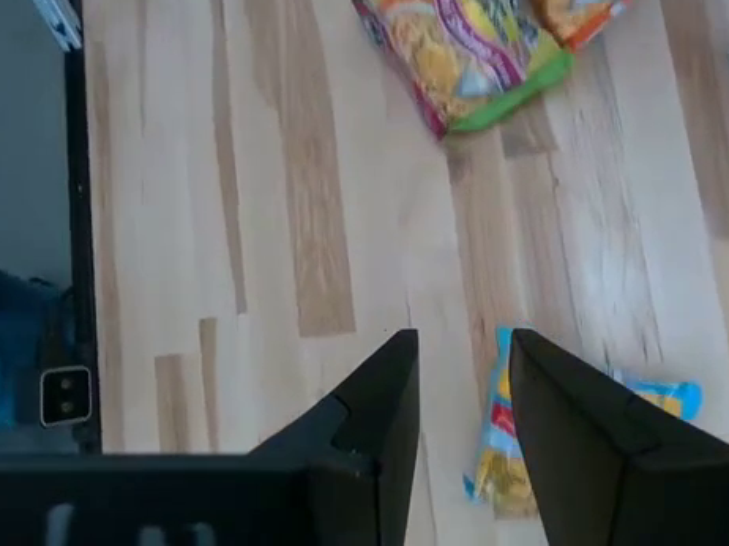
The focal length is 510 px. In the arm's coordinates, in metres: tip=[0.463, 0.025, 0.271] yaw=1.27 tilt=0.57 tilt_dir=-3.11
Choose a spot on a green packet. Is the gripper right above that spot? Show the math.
Green packet: pixel (466, 46)
Going straight down, the gripper lands at: (506, 353)
Error right in the picture ≈ -0.020 m
Error up in the picture ≈ 0.218 m
Picture right, in the arm's axes = (cos(yaw), sin(yaw)) = (cos(1.27), sin(1.27)) = (0.296, 0.955)
Picture up, in the arm's axes = (-sin(yaw), cos(yaw)) = (-0.955, 0.296)
Move = error right · picture right + error up · picture up = -0.020 · (0.296, 0.955) + 0.218 · (-0.955, 0.296) = (-0.214, 0.045) m
New position = tip + move = (0.463, 0.025) + (-0.214, 0.045) = (0.249, 0.070) m
Length of the move = √((-0.214)² + 0.045²) = 0.219 m
Lined up (within 0.02 m)? 0.219 ≥ 0.02, so no
